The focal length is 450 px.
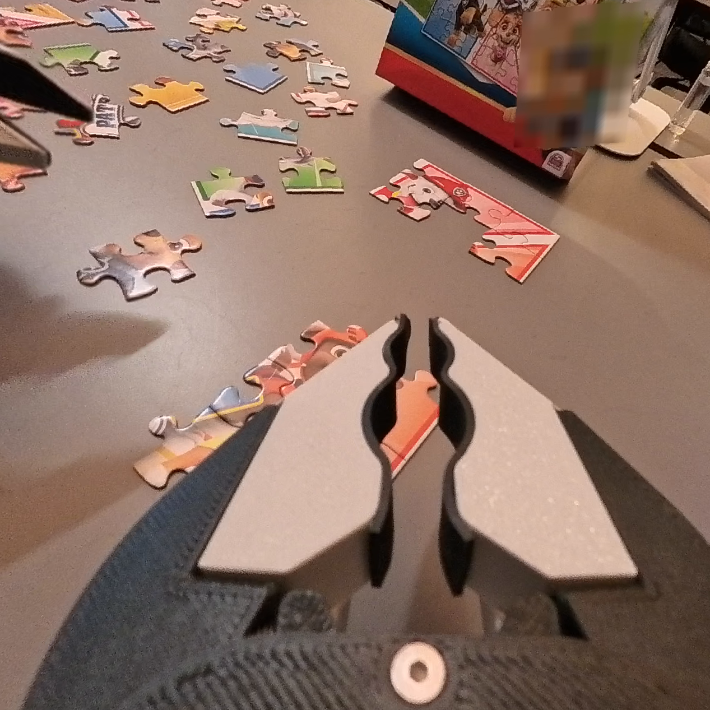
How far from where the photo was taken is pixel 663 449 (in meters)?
0.199

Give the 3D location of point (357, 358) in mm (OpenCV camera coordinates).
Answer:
(2, 1, 112)

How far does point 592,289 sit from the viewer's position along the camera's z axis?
0.874ft

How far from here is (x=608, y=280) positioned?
27.3 centimetres

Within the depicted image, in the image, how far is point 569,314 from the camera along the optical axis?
250 millimetres

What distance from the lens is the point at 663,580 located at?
57 mm

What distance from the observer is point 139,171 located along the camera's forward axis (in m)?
0.284

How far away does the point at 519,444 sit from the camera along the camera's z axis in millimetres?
81

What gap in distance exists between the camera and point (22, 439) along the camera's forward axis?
0.181m

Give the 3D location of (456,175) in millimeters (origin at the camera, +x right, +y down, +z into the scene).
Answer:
(78, -132, 327)

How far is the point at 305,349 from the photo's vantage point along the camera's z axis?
217 mm

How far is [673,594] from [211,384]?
0.179 meters

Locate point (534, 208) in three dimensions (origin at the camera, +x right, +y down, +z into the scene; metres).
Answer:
(0.133, -0.107, 0.314)
